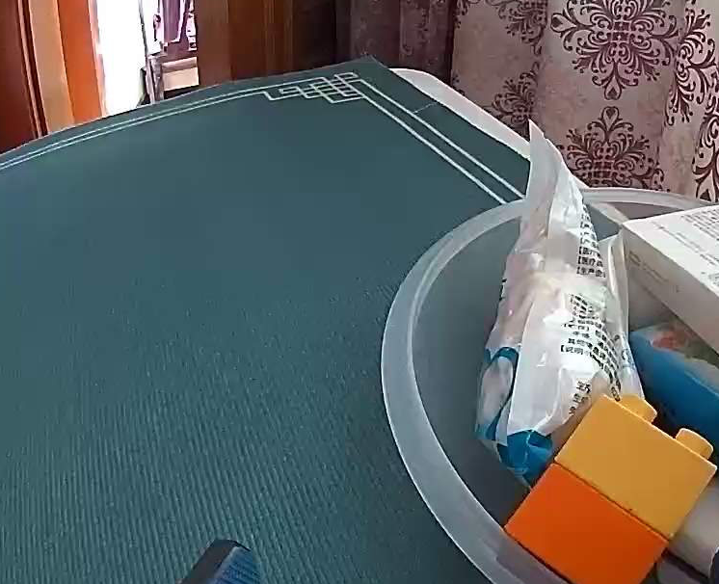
distant one of point x=491, y=197, point x=162, y=414: point x=491, y=197
point x=535, y=466 distance from viewpoint: 12.5 cm
depth excess of point x=16, y=254 over point x=570, y=209: 12.1 cm
nearest pick (point x=569, y=538, point x=418, y=502): point x=569, y=538
estimated 3D distance, point x=418, y=502 to point x=570, y=209: 10.5 cm
point x=162, y=414 → point x=491, y=197 length: 20.6 cm
